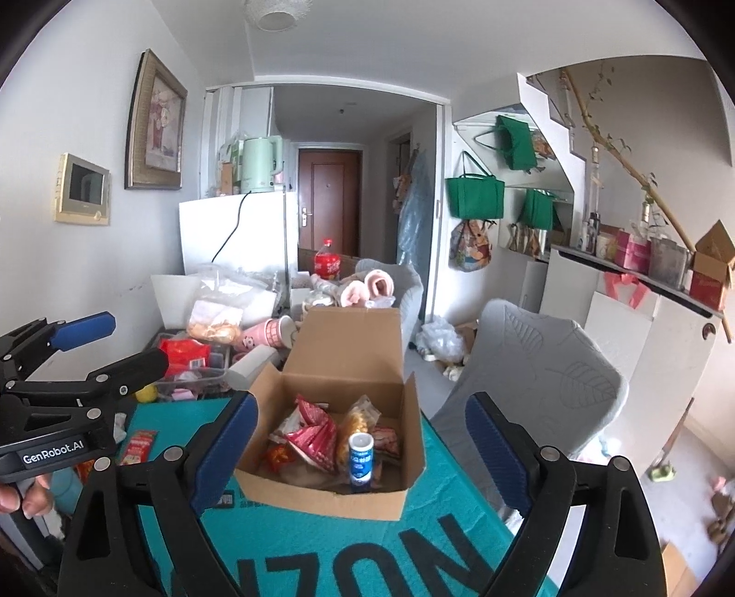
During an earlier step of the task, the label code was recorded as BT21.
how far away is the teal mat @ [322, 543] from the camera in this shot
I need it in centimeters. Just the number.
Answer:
27.0
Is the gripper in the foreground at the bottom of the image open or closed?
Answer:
The gripper in the foreground is open.
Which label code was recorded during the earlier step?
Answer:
The recorded label code was BT21.
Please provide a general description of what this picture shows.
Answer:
The picture shows a cluttered room in which an open cardboard box of packaged items and a can stands on a teal surface between black and blue gripper jaws, with grey chairs, green bags and a brown door beyond.
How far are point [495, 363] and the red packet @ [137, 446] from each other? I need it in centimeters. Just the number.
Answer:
81.0
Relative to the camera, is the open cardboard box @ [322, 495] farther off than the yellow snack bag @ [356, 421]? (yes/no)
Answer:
No
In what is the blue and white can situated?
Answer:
The blue and white can is in the open cardboard box.
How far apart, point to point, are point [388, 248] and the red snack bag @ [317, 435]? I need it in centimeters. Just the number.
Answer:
309.6
